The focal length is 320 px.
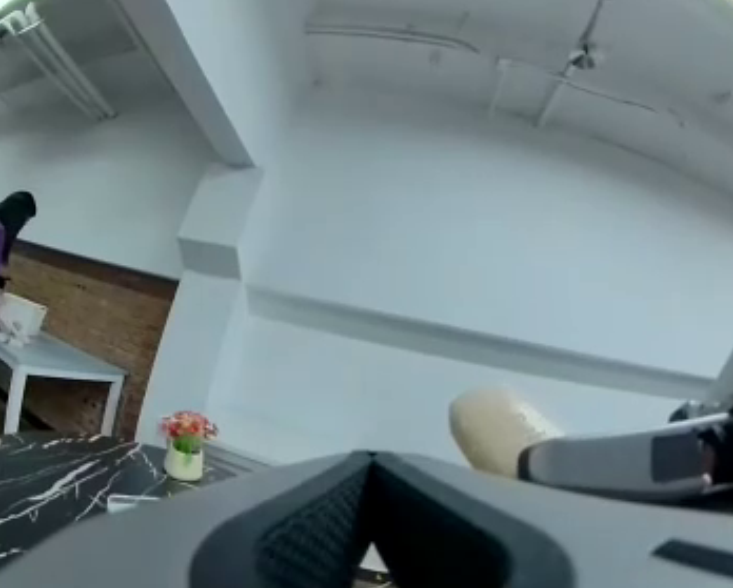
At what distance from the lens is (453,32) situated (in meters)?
1.604

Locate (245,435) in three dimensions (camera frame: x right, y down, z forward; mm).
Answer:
(-691, 801, 1660)

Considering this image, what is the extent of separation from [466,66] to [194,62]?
5.233 ft

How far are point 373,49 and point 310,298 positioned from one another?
1657 millimetres

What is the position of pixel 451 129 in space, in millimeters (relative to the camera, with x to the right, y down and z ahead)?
(569, -1110, 1956)

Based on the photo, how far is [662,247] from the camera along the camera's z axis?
1.688 metres

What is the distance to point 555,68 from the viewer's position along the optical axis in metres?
1.534

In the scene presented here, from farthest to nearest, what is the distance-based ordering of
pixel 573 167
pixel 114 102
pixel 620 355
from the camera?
pixel 114 102, pixel 573 167, pixel 620 355

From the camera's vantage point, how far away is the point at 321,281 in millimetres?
1704

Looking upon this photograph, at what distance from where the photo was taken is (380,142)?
194.1 cm

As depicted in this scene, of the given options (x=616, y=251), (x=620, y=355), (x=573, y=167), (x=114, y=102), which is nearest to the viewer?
(x=620, y=355)

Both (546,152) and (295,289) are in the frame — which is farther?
(546,152)

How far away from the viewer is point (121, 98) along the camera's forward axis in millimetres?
2341

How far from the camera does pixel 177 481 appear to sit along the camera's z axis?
735 mm

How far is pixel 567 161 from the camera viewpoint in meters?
1.875

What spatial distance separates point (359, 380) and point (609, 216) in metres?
1.929

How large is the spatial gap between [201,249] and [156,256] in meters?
0.501

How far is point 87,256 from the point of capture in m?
1.906

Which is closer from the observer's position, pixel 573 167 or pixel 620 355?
pixel 620 355

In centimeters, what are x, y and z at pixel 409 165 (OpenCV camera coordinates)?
(26.6, -80.2, 188.3)

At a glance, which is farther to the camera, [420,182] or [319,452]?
[420,182]

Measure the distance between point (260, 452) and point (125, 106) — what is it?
10.401 ft

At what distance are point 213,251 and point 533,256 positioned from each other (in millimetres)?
1805
